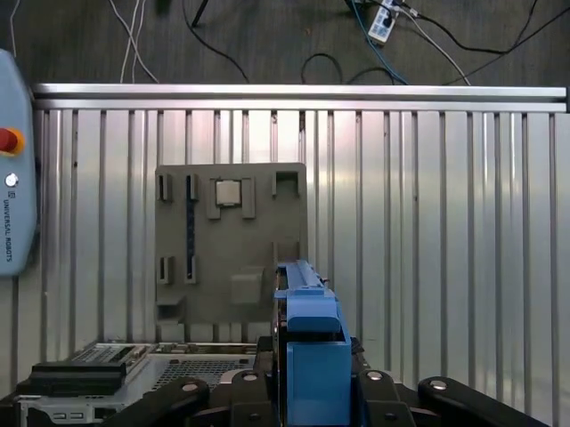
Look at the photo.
(1) Can you estimate how wide the small chip actually is?
a. 6.7 cm
b. 28.7 cm
c. 13.8 cm
d. 3.2 cm
Solution: d
(2) How far do you reckon the small chip @ (228, 193) is from the grey tray @ (232, 258)?
a. 20.9 cm
b. 13.6 cm
c. 8.9 cm
d. 32.0 cm
Solution: c
